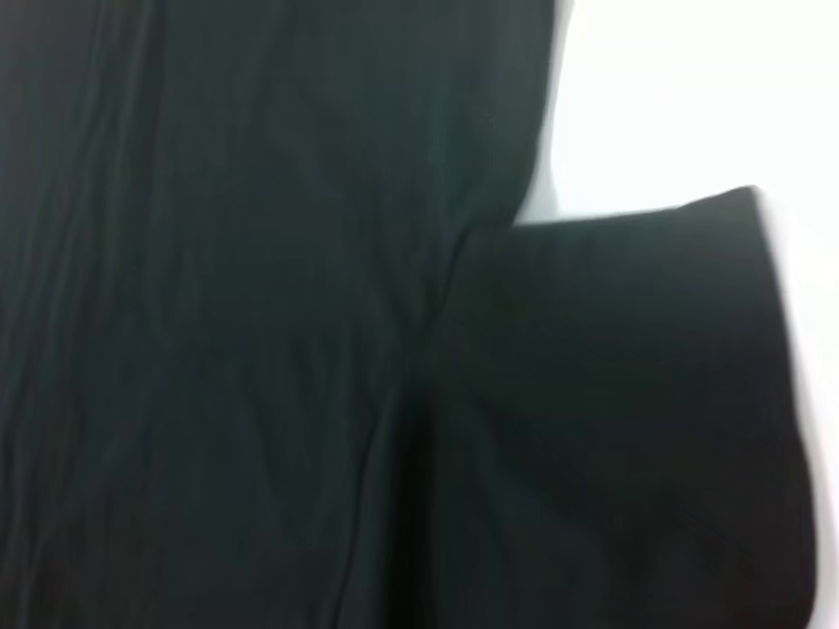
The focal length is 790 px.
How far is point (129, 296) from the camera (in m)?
0.346
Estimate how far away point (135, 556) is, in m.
0.301
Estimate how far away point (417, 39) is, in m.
0.292
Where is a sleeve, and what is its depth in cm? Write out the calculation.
Location: (616, 395)
Edges: (420, 408), (795, 408)
Apparent span = 795 - 420 = 375 px
Real span ≈ 10.6 cm
Distance = focal length · real span / apparent span = 790 · 10.6 / 375 = 22.3 cm
